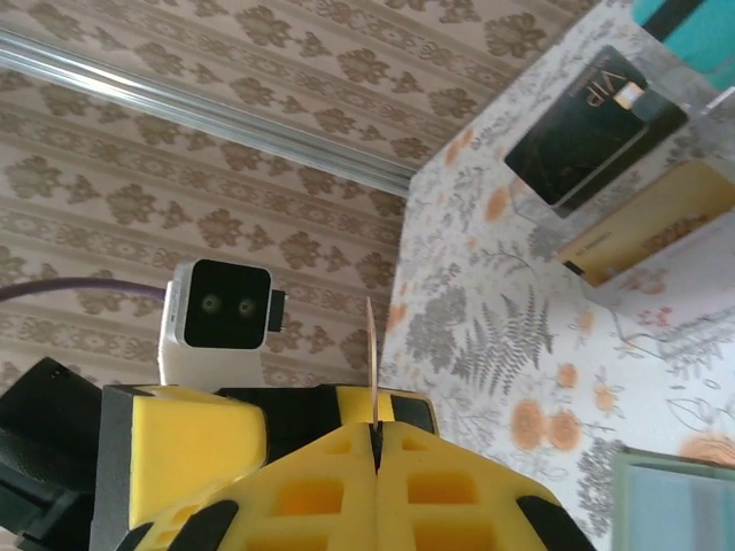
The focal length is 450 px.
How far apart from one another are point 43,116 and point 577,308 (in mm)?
778

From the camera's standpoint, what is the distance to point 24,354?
0.604 m

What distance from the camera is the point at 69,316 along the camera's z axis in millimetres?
631

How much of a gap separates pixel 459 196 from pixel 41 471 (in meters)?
0.504

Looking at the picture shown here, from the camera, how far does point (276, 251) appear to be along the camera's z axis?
0.752 m

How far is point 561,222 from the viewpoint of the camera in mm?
271

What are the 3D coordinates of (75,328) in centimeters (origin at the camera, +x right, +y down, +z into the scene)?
(-42.0, 7.6, 63.0)

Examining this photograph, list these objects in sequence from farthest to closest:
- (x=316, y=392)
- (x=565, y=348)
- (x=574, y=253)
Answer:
(x=565, y=348)
(x=574, y=253)
(x=316, y=392)

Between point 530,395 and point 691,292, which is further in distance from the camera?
point 530,395

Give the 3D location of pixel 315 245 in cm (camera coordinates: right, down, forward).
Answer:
(-9.6, -5.2, 77.7)

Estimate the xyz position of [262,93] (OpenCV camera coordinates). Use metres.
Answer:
(-0.168, -0.281, 0.691)

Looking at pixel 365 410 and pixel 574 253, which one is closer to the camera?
pixel 365 410

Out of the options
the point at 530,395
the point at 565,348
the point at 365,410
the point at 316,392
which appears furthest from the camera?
the point at 530,395

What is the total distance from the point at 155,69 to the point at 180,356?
0.635m

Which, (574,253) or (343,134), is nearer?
(574,253)

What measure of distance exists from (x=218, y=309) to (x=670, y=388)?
25.5cm

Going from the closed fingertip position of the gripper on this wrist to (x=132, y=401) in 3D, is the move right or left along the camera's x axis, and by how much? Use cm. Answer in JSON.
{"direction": "left", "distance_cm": 7.0}

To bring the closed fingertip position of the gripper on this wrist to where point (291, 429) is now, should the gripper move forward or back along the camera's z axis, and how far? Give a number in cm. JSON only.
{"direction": "forward", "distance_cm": 12.0}

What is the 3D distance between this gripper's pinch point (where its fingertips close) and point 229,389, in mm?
130

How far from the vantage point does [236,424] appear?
12.2 centimetres

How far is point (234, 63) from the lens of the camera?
0.637 meters

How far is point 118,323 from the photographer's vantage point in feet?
2.135

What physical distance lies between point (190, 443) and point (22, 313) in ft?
2.147

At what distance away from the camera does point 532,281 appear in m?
0.403

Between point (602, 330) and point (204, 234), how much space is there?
0.598 metres

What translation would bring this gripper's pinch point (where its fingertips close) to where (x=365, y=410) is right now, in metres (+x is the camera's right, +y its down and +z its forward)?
(-0.003, 0.025, 0.107)

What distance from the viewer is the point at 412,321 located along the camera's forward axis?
629mm
